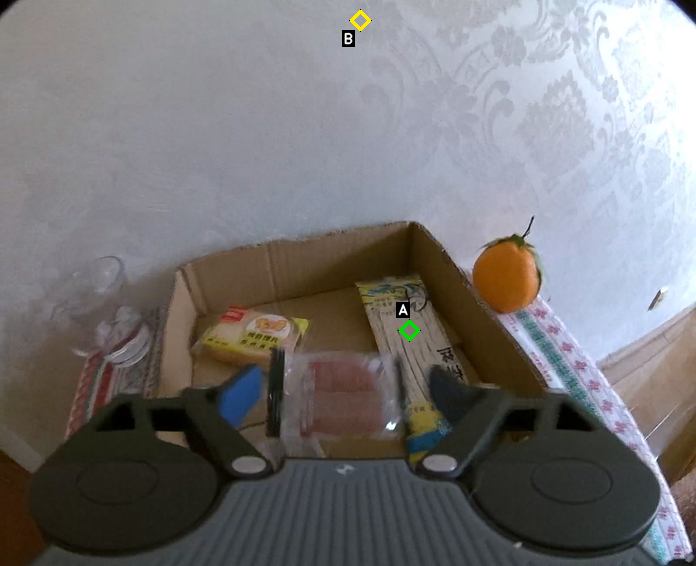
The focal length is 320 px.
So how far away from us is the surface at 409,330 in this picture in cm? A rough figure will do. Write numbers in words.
twenty-eight centimetres
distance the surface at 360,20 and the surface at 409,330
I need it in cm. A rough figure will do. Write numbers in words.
twenty-eight centimetres
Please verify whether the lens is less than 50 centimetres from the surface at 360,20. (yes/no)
yes
